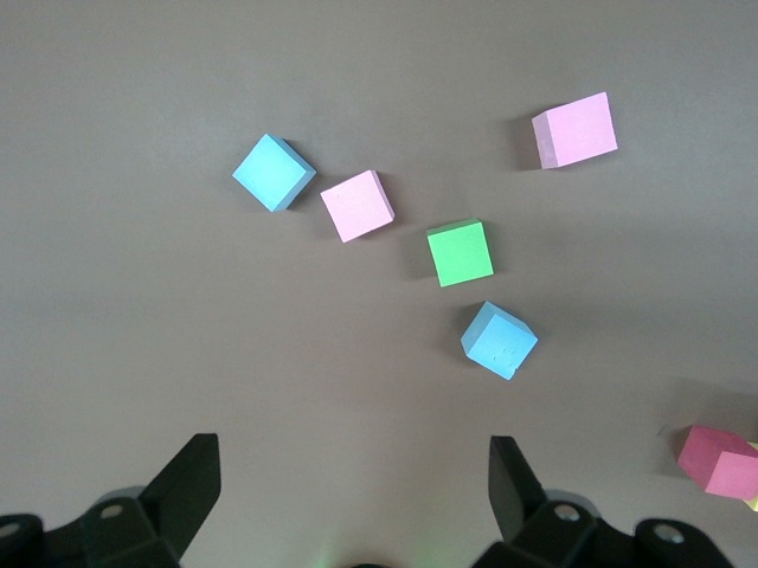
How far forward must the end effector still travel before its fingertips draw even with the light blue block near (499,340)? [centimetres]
36.4 cm
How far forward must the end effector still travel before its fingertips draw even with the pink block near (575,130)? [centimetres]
32.8 cm
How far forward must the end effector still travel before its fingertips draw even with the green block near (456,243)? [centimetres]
34.9 cm
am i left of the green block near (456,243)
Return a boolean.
true
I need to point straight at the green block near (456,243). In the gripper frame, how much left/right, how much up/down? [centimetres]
right by 9.1 cm; up by 8.2 cm
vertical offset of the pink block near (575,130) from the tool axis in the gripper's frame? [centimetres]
up by 19.9 cm
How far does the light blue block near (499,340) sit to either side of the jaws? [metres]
right by 0.144 m
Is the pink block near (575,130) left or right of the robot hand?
right
